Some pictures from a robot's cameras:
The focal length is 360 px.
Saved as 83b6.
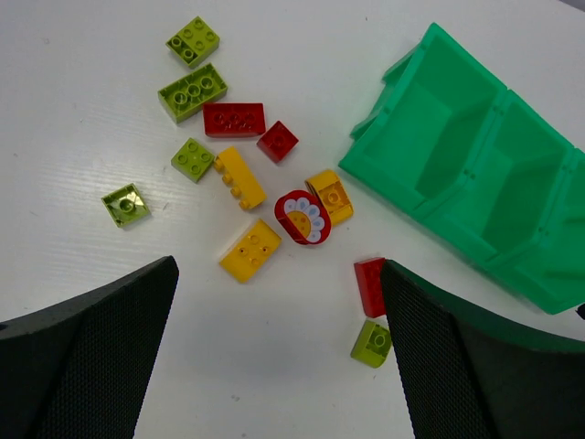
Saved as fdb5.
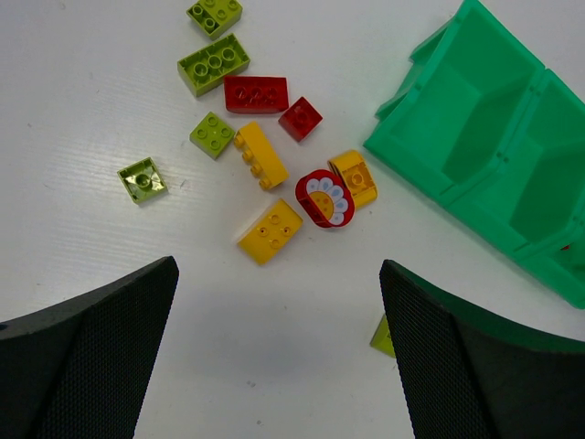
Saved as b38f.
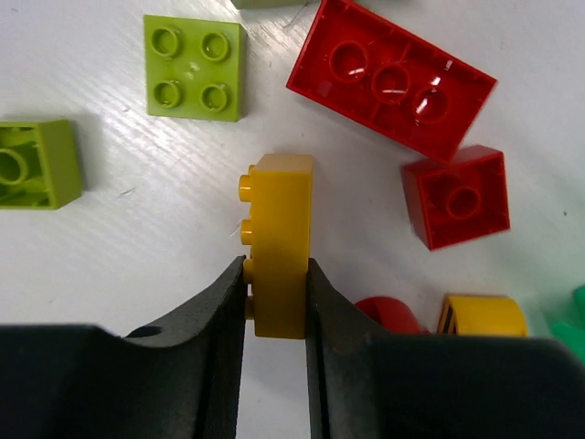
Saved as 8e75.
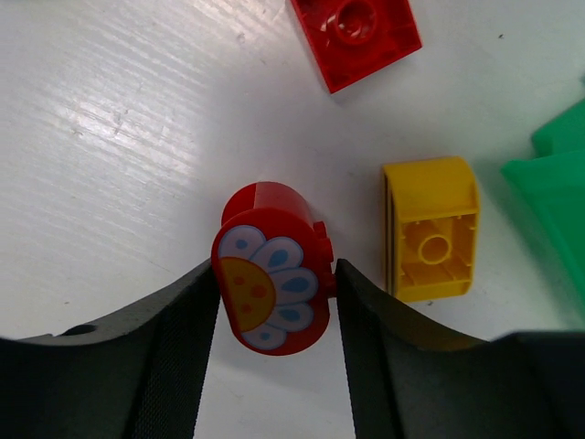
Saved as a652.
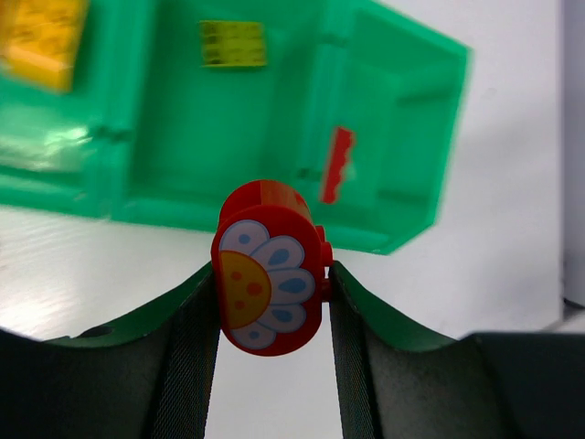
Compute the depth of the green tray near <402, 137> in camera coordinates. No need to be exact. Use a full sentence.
Seen from the camera, the green tray near <402, 137> lies at a depth of 32 cm.
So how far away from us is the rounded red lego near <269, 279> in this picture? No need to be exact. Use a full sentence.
In this image, the depth of the rounded red lego near <269, 279> is roughly 12 cm.
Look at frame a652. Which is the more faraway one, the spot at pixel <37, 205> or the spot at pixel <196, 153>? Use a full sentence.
Between the spot at pixel <37, 205> and the spot at pixel <196, 153>, the one lying at greater depth is the spot at pixel <196, 153>.
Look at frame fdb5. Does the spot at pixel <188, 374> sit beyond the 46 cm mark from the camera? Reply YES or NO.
NO
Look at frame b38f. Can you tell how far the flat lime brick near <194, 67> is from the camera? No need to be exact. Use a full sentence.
The camera is separated from the flat lime brick near <194, 67> by 12 cm.
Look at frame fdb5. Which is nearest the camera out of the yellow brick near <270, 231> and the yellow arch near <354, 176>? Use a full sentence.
Between the yellow brick near <270, 231> and the yellow arch near <354, 176>, the one closer to the camera is the yellow brick.
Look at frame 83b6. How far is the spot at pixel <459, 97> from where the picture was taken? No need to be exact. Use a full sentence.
The camera sees the spot at pixel <459, 97> at a depth of 45 cm.
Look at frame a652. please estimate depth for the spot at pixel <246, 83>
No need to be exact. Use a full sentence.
The camera sees the spot at pixel <246, 83> at a depth of 28 cm.
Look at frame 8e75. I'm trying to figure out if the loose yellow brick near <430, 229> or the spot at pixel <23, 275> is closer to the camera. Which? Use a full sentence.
In the depth comparison of the loose yellow brick near <430, 229> and the spot at pixel <23, 275>, the closer one is the loose yellow brick near <430, 229>.
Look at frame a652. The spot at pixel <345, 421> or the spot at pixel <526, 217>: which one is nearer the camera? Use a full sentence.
Depth-wise, of the spot at pixel <345, 421> and the spot at pixel <526, 217>, the nearer is the spot at pixel <345, 421>.
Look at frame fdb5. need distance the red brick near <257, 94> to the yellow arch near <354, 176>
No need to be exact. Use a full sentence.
The direct distance between the red brick near <257, 94> and the yellow arch near <354, 176> works out to 13 cm.
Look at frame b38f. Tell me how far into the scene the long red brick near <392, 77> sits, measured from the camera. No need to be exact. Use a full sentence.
The picture puts the long red brick near <392, 77> at a depth of 12 cm.
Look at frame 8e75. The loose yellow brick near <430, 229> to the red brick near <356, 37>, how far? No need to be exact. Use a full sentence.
The straight-line distance between the loose yellow brick near <430, 229> and the red brick near <356, 37> is 7 cm.
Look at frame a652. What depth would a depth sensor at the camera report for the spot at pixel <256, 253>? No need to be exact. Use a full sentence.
The camera is separated from the spot at pixel <256, 253> by 12 cm.
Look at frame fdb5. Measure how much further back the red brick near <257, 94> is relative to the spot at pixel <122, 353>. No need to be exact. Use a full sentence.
The red brick near <257, 94> is more remote from the camera than the spot at pixel <122, 353> by 26 cm.
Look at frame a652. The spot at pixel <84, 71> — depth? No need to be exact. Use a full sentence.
From where the picture was taken, the spot at pixel <84, 71> is about 24 cm away.
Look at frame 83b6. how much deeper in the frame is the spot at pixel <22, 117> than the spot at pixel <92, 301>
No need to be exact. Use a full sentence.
The difference in camera distance, the spot at pixel <22, 117> minus the spot at pixel <92, 301>, is 24 cm.
